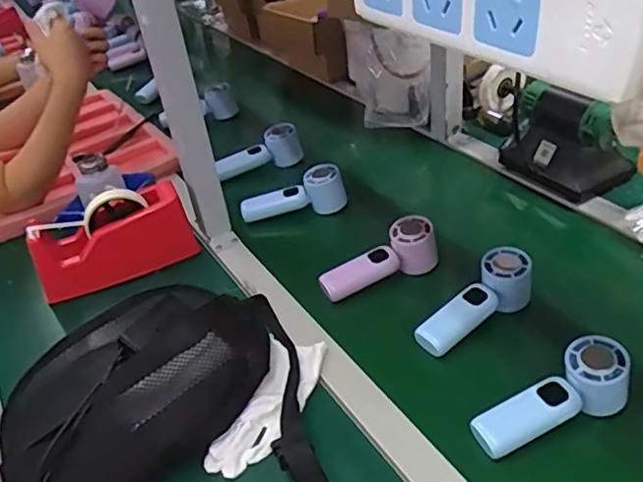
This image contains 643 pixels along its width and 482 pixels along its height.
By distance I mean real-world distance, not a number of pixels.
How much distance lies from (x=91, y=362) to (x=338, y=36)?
0.757m

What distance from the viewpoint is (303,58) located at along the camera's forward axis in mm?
1462

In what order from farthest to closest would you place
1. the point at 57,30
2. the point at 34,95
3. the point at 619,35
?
the point at 34,95 → the point at 57,30 → the point at 619,35

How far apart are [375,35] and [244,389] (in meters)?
0.703

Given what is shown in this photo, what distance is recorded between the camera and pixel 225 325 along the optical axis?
1.973 feet

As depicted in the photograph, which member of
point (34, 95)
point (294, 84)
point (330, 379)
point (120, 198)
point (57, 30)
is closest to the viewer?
point (330, 379)

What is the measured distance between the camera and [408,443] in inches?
22.86

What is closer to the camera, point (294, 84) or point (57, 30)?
point (57, 30)

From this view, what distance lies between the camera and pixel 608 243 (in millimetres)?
785

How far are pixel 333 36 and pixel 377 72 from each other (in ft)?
0.608

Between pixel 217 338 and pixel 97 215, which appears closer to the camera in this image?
pixel 217 338

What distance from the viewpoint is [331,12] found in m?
1.090

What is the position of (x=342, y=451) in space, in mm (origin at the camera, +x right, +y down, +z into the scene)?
(19, 196, 549)

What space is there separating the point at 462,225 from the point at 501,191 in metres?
0.095

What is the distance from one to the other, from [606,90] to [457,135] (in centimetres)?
78.2

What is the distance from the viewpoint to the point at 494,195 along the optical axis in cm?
95.6

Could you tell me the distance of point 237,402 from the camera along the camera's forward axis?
0.568m

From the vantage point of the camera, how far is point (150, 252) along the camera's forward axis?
2.526 ft

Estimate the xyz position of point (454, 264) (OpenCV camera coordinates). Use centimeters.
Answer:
(22.9, 4.0, 101.6)

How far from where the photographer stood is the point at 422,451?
1.891 feet

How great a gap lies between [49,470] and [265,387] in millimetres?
210

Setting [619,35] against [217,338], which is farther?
[217,338]

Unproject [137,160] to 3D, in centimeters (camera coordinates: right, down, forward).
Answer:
(-31.4, -13.7, 100.4)
